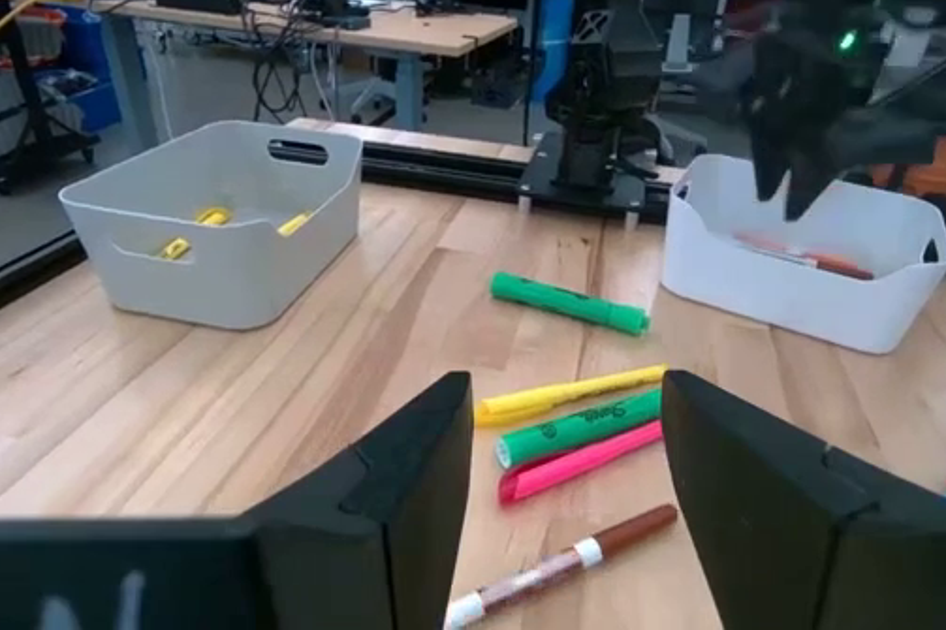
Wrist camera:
Operator: Scanning this photo from top to bottom, which do you reach first, the brown marker seen at (x=600, y=546) or the green marker seen at (x=627, y=318)?
a) the green marker
b) the brown marker
Robot: a) the green marker
Operator: Suppose a robot must pull the green marker seen at (x=627, y=318), not push it, so it ends up further off-centre in the image. Which side of the green marker seen at (x=627, y=318) should the gripper hold, right or left?
a) left
b) right
Robot: b) right
